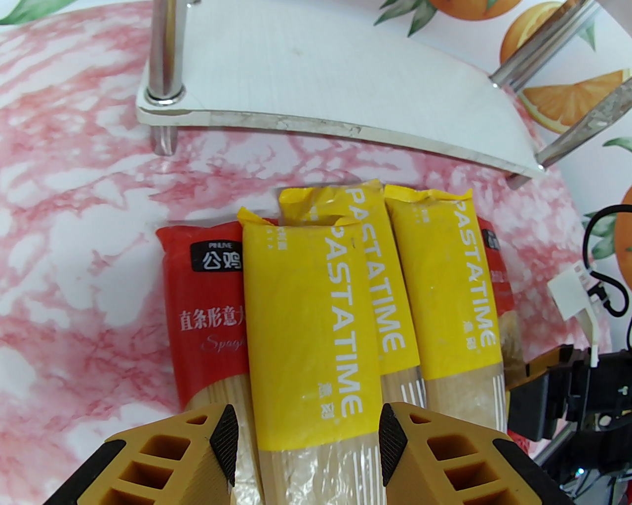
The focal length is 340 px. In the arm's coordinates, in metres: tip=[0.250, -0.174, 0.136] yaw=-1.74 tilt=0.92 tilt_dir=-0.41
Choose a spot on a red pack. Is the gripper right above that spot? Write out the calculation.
Red pack: at (207, 306)
Spot straight below the gripper: (239, 399)
Error right in the picture ≈ -0.020 m
Error up in the picture ≈ 0.054 m
Picture right, in the arm's axes = (cos(yaw), sin(yaw)) = (cos(-1.74), sin(-1.74)) = (-0.168, -0.986)
Picture up, in the arm's axes = (-sin(yaw), cos(yaw)) = (0.986, -0.168)
Move = error right · picture right + error up · picture up = -0.020 · (-0.168, -0.986) + 0.054 · (0.986, -0.168) = (0.057, 0.011) m
Target = tip + move = (0.250, -0.174) + (0.057, 0.011) = (0.307, -0.163) m
Length of the move = √(0.057² + 0.011²) = 0.058 m
Lined up (within 0.02 m)? 0.058 ≥ 0.02, so no
